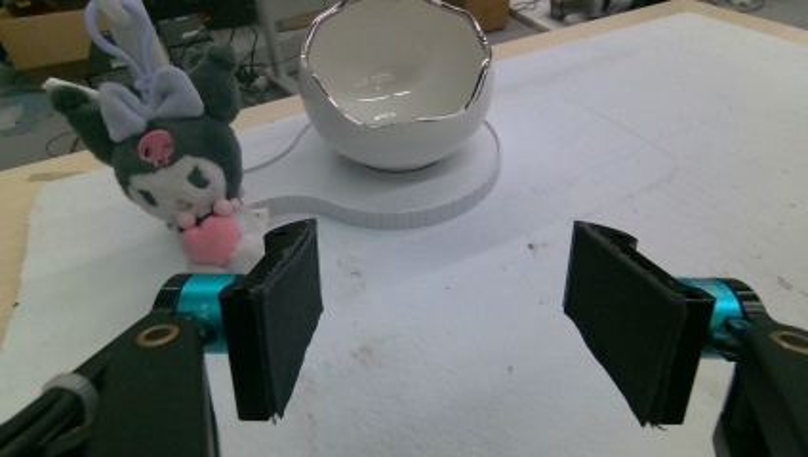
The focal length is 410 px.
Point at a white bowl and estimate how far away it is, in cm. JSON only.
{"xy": [397, 80], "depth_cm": 33.6}
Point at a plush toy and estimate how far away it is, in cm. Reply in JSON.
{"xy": [155, 132], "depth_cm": 20.5}
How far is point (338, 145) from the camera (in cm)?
27.7
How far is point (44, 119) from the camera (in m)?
1.80
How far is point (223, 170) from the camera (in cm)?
21.7
